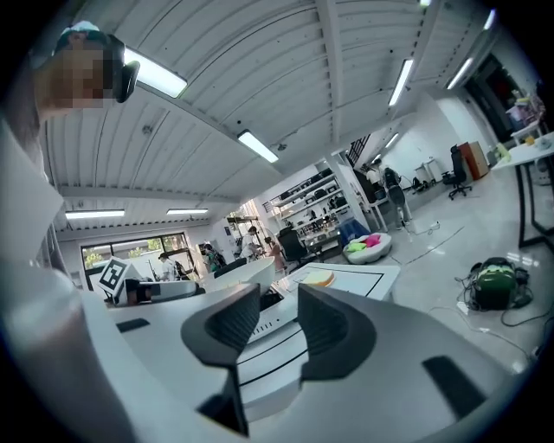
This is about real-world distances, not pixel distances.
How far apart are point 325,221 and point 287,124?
2419 millimetres

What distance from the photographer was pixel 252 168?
3151mm

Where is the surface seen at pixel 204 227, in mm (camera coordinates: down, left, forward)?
(305, 2539, 4278)

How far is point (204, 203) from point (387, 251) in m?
4.400

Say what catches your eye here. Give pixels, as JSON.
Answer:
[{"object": "pan", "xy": [241, 275]}]

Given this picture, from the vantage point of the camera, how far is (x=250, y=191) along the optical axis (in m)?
4.385

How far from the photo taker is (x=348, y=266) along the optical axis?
531 mm

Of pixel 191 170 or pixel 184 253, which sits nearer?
pixel 191 170

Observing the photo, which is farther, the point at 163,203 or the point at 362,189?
the point at 362,189

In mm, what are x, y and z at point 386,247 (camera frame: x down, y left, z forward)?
(423, -1677, 1630)

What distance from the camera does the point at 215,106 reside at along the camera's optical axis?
1.317 metres

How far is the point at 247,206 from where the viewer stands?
4.491 meters

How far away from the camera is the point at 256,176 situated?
11.961 ft

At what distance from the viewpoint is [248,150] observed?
2202 millimetres

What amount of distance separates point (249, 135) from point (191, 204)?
2.742 meters

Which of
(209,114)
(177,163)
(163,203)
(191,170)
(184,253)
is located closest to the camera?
(209,114)

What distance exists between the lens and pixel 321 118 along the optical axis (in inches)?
86.57

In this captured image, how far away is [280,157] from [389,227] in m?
3.265
